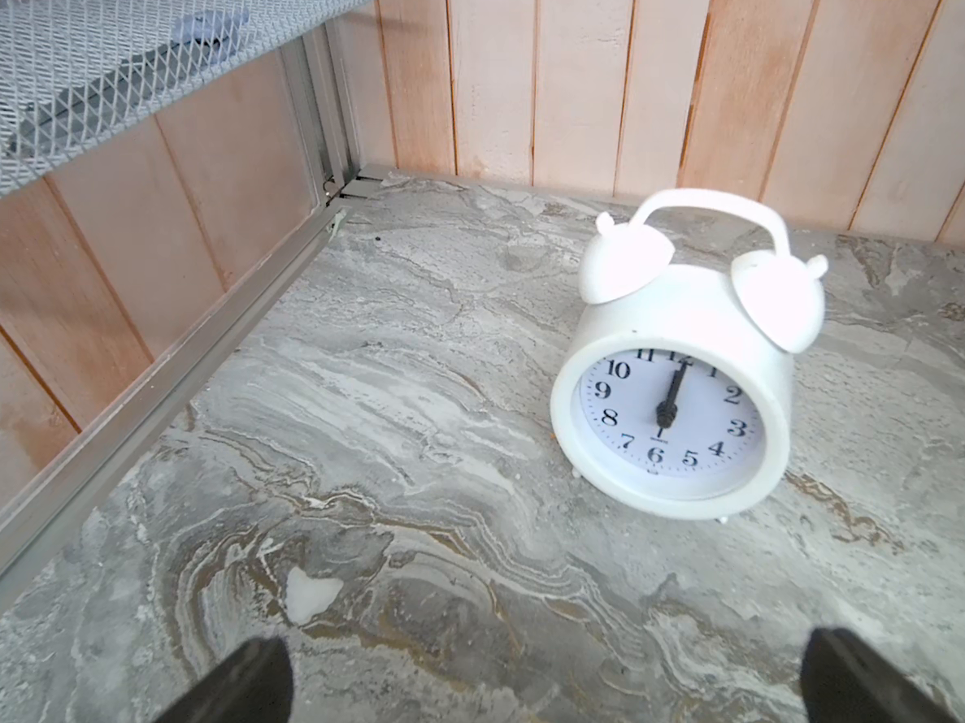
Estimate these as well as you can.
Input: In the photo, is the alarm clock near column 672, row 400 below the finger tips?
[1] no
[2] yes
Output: 1
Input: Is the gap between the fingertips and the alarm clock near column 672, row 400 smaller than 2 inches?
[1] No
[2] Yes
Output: 1
